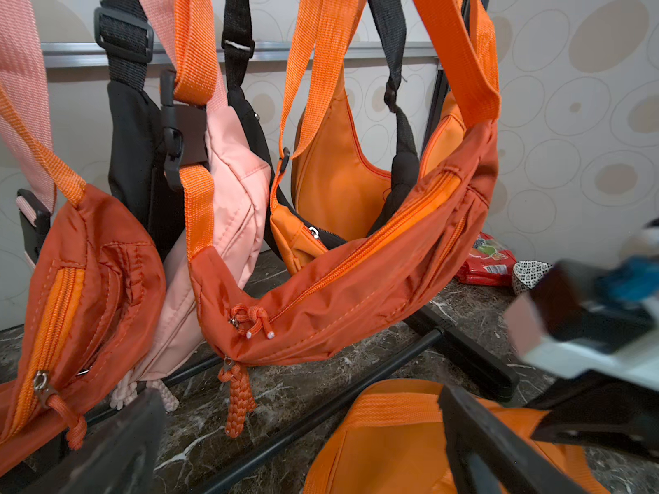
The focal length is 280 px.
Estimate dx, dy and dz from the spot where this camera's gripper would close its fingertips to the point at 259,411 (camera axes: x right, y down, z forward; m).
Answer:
(-0.093, 0.172, 0.295)

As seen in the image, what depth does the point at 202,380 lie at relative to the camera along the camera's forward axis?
0.419m

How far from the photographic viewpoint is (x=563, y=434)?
8.06 inches

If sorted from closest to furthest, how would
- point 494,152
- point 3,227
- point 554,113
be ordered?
1. point 494,152
2. point 3,227
3. point 554,113

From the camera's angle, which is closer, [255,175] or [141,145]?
[141,145]

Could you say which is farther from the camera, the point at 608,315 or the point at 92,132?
the point at 92,132

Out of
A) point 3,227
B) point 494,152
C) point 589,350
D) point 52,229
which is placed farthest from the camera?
point 3,227

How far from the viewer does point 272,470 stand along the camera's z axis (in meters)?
0.335

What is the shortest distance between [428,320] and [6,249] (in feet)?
2.543

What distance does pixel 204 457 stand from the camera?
1.110 ft

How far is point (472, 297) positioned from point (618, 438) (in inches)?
17.64

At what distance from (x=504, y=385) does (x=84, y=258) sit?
51.5 cm

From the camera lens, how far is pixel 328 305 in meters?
0.187

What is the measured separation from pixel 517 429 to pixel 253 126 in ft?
1.083

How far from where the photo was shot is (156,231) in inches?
8.64

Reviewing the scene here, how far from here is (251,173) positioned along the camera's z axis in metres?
0.221

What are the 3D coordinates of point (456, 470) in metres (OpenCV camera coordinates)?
(0.039, 0.065, 0.091)

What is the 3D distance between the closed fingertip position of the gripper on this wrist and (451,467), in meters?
0.053

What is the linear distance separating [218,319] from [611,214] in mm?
806

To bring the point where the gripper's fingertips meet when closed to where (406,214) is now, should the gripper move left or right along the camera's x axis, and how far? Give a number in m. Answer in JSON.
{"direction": "right", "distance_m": 0.062}

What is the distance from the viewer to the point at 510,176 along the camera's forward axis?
772 millimetres

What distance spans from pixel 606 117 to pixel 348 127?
587mm

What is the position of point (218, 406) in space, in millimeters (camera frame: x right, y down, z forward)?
(-165, 218, 389)

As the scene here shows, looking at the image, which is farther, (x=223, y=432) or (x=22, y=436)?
(x=223, y=432)

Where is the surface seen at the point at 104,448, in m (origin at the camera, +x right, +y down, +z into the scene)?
(-0.056, 0.047, 0.062)

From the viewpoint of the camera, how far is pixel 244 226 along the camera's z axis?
0.224m

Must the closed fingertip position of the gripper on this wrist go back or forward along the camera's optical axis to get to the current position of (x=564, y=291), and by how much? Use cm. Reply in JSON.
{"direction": "forward", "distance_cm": 5.1}
